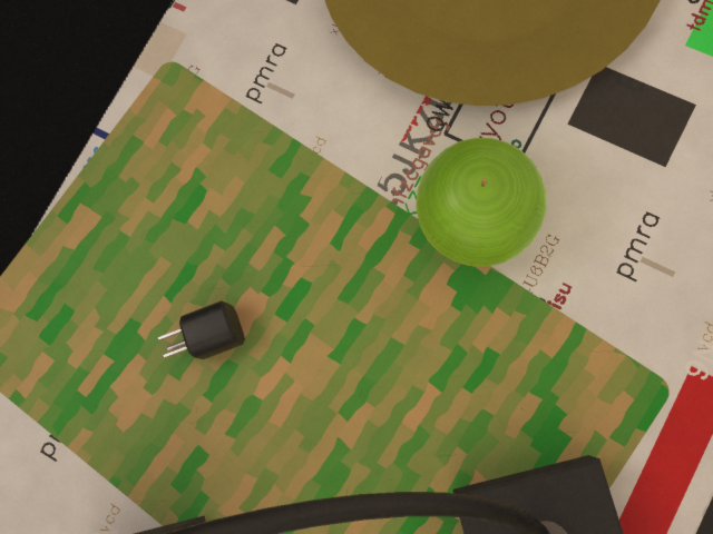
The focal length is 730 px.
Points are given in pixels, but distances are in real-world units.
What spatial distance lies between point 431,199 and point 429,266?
71 mm

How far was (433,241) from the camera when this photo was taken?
0.47 meters

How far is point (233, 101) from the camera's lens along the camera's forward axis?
550 mm

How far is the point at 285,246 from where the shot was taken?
52.4 cm

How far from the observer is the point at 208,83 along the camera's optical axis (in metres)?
0.56

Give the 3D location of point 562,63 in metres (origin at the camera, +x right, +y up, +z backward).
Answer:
(0.145, 0.143, -0.514)

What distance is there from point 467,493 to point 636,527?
0.12 m

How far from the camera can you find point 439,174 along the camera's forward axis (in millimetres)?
450

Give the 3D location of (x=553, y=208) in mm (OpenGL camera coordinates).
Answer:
(137, 41, -507)

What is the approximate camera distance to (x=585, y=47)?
51.5 centimetres

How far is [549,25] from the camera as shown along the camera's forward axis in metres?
0.53

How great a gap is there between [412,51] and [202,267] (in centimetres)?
21.9

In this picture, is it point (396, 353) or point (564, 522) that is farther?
point (396, 353)

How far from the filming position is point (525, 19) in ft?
1.75

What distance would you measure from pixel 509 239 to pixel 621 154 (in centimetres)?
12.8

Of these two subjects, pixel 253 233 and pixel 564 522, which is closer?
pixel 564 522

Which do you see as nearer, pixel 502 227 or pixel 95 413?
pixel 502 227

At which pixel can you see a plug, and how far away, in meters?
(207,332), 0.484 meters
